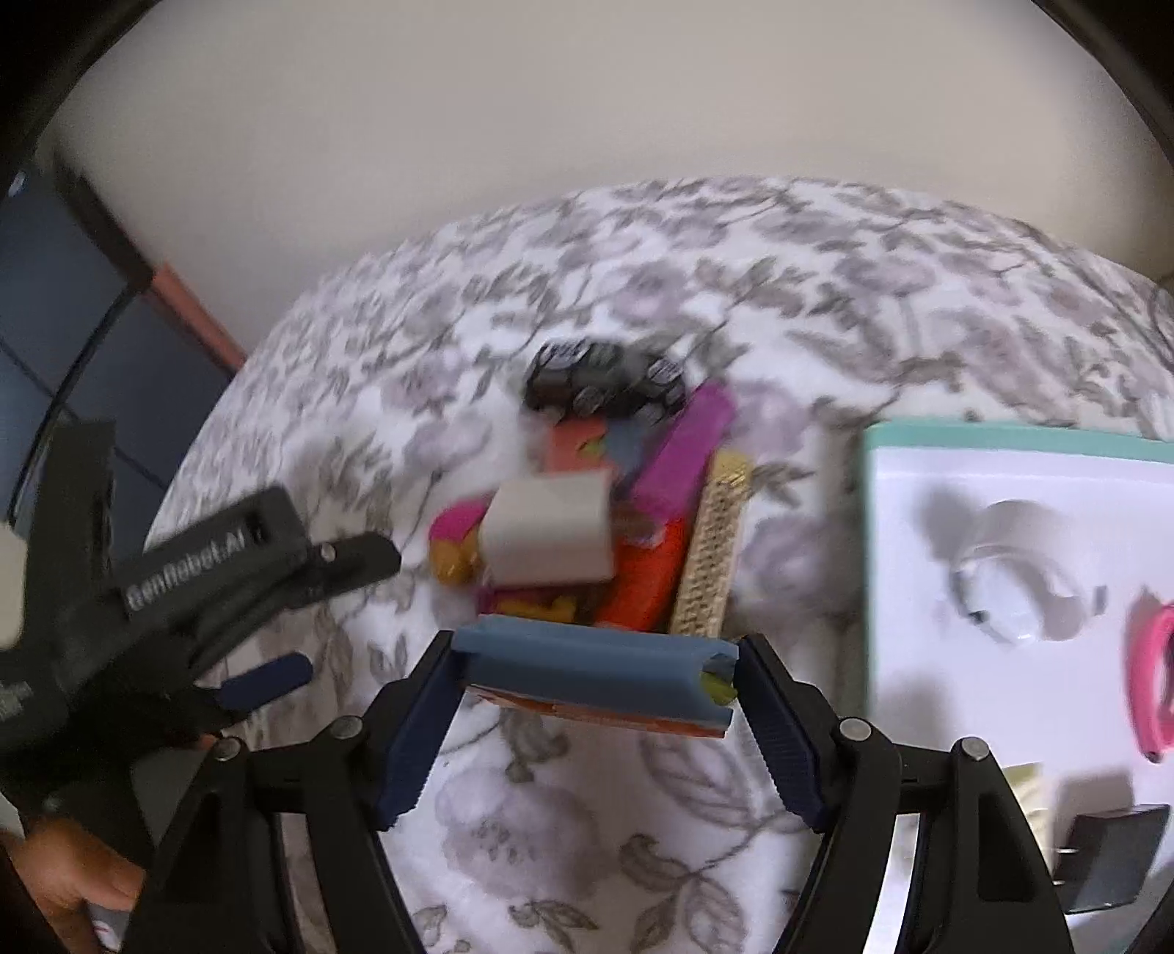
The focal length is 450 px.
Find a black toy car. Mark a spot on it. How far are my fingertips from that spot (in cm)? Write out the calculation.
Where the fingertips would meet: pixel (598, 641), depth ≈ 12.9 cm
Black toy car: pixel (580, 379), depth ≈ 18.2 cm
Ahead = object depth - fingertip depth = 18.2 - 12.9 = 5.3 cm
Right of the fingertips ≈ -0.7 cm
Down from the fingertips ≈ -9.4 cm
Straight-line distance = √(ahead² + right² + down²) = √(5.3² + (-0.7)² + (-9.4)²) = 10.8 cm
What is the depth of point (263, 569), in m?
0.085
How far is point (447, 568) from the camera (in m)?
0.170
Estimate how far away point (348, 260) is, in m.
0.611
